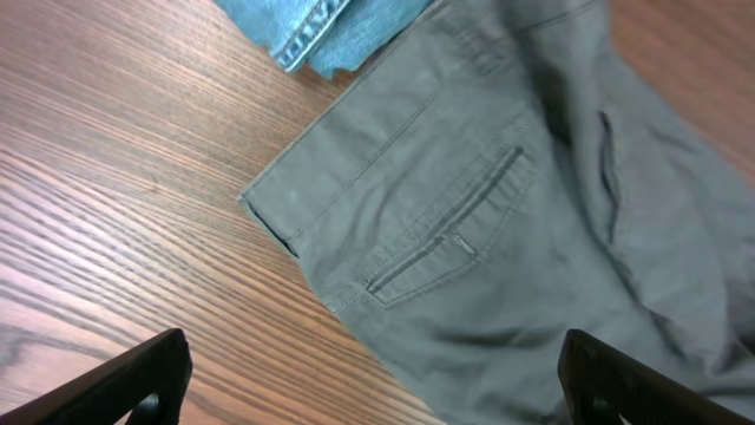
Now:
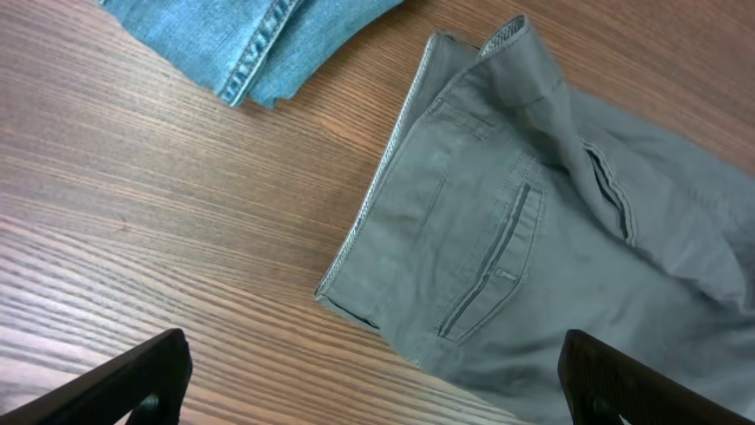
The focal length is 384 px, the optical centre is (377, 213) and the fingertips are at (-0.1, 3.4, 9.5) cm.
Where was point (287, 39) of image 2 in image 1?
[361, 1]
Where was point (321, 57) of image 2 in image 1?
[396, 26]
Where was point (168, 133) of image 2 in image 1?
[211, 92]
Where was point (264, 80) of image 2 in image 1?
[329, 47]
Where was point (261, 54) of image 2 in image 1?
[331, 16]
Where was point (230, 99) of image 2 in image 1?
[287, 63]
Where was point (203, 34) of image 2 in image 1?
out of view
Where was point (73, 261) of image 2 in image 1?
[99, 217]
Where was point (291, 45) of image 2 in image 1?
[366, 9]
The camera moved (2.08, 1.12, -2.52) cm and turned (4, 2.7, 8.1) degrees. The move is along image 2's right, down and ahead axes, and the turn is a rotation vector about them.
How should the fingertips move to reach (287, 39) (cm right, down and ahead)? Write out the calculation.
Same point in image 1: (361, 1)
Lens distortion: small
Corrected for the turn = (361, 1) rotated by (-4, -2.7, -8.1) degrees = (317, 39)
Parallax in x = 317 - 287 = 30 px
Pixels from centre = 317 - 377 = -60 px
Depth = (focal length · move right - pixels from centre · move ahead) / parallax = (384 · 2.08 - (-60) · (-2.52)) / 30 = (798.72 - 151.2) / 30 = 647.52 / 30 = 21.6 cm
Right of the camera = (x - centre x) · depth / focal length = (287 - 377) · 21.6 / 384 = -5.1 cm
Down from the camera = (y - centre y) · depth / focal length = (39 - 213) · 21.6 / 384 = -9.8 cm
From the fingertips = (right, down, depth) - fingertips = (-5.1, -9.8, 21.6) - (-0.1, 3.4, 9.5) = (-5.0, -13.2, 12.1) cm
Would closing now pinch that exact spot? no
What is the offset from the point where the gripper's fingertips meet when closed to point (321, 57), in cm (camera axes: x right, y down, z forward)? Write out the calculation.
Same point in image 1: (396, 26)
Lens distortion: small
Corrected for the turn = (396, 26) rotated by (-4, -2.7, -8.1) degrees = (354, 58)
Parallax in x = 354 - 321 = 33 px
Pixels from centre = 354 - 377 = -23 px
Depth = (focal length · move right - pixels from centre · move ahead) / parallax = (384 · 2.08 - (-23) · (-2.52)) / 33 = (798.72 - 57.96) / 33 = 740.76 / 33 = 22.4 cm
Right of the camera = (x - centre x) · depth / focal length = (321 - 377) · 22.4 / 384 = -3.3 cm
Down from the camera = (y - centre y) · depth / focal length = (57 - 213) · 22.4 / 384 = -9.1 cm
From the fingertips = (right, down, depth) - fingertips = (-3.3, -9.1, 22.4) - (-0.1, 3.4, 9.5) = (-3.2, -12.5, 12.9) cm
Would closing now pinch that exact spot? no
